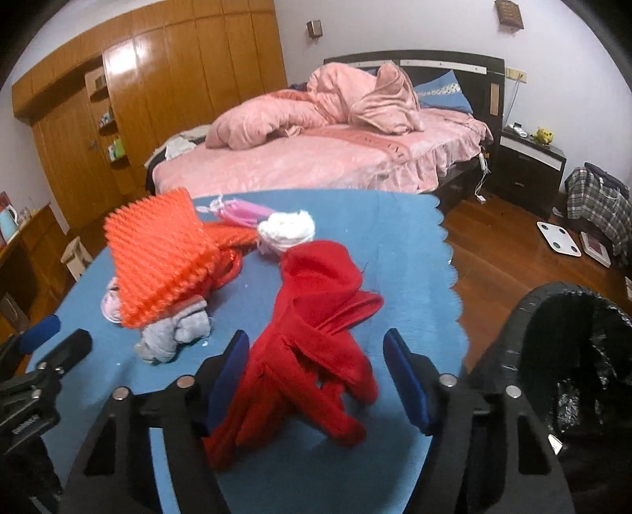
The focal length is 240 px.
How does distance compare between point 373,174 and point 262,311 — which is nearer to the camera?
point 262,311

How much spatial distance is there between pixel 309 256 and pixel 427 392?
0.142 metres

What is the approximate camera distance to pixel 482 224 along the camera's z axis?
1083 millimetres

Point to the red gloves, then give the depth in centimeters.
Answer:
[316, 336], 13.8 centimeters

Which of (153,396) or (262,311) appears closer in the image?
(153,396)

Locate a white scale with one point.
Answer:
[558, 237]

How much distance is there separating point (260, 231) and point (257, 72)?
3488mm

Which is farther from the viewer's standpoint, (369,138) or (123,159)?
(123,159)

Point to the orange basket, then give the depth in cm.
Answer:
(162, 253), 15.4 cm

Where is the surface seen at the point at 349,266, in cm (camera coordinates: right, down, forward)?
(2.6, -0.2, 18.9)

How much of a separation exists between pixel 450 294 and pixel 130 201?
11.201ft

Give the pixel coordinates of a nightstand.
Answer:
[529,166]

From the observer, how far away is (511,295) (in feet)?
2.432

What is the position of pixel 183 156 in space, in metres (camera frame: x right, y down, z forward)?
(-0.740, -0.631, 1.099)

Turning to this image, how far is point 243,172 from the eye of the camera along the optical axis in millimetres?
639

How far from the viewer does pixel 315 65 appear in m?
2.215

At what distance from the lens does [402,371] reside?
0.280ft

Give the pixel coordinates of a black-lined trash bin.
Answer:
[572,356]

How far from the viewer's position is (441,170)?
0.916 metres

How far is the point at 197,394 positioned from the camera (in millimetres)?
68

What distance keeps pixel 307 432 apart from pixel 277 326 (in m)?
0.071

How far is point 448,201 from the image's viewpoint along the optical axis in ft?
3.623

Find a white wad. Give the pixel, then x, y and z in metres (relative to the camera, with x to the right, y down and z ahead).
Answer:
[286,227], at (-0.027, -0.038, 0.215)
